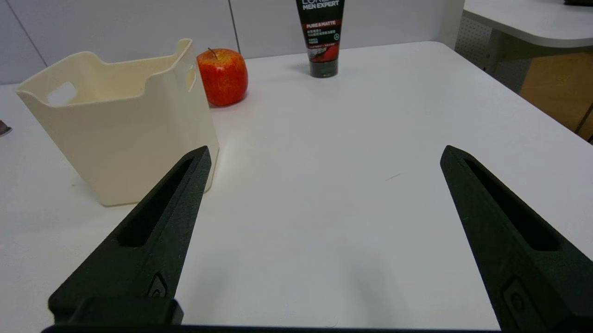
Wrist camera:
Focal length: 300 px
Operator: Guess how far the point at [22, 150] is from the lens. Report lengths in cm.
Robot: 38.9 cm
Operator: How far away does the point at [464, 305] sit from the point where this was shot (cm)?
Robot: 18.3 cm
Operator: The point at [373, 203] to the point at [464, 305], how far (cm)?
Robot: 10.0 cm
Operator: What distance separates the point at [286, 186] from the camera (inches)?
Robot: 11.3 in
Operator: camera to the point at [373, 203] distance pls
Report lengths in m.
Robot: 0.259 m
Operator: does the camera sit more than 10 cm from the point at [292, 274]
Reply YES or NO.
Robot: YES
